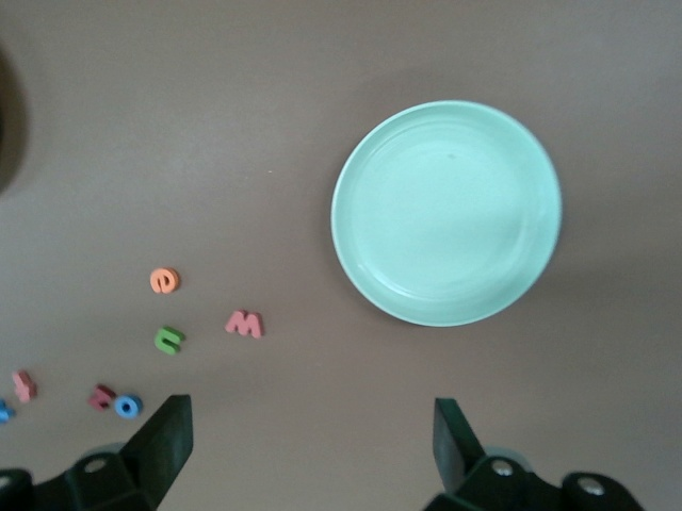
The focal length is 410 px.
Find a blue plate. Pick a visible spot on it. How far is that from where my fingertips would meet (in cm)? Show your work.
Where the fingertips would meet: pixel (316, 407), depth ~ 16.4 cm
Blue plate: pixel (445, 204), depth ~ 37.8 cm
Ahead = object depth - fingertip depth = 37.8 - 16.4 = 21.4 cm
Right of the fingertips ~ 10.4 cm
Down from the fingertips ~ -10.8 cm
Total distance = sqrt(ahead**2 + right**2 + down**2) = sqrt(21.4**2 + 10.4**2 + (-10.8)**2) = 26.1 cm
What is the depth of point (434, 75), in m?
0.361
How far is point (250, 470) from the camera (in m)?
0.456
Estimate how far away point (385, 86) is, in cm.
36.6
